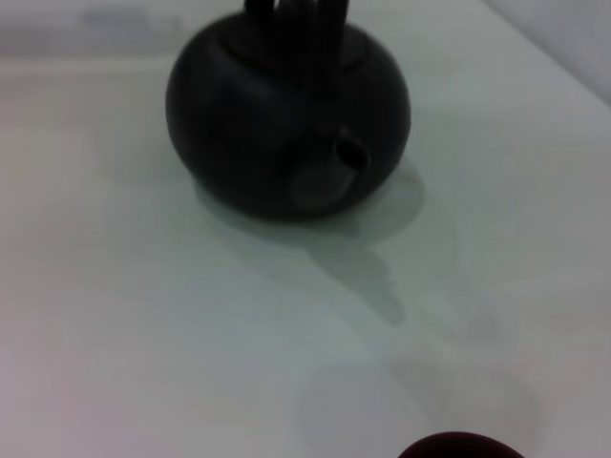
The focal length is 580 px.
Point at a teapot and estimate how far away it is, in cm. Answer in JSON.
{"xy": [286, 123], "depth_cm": 25.9}
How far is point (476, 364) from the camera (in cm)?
26.2
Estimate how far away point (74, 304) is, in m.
0.26
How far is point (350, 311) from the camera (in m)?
0.28
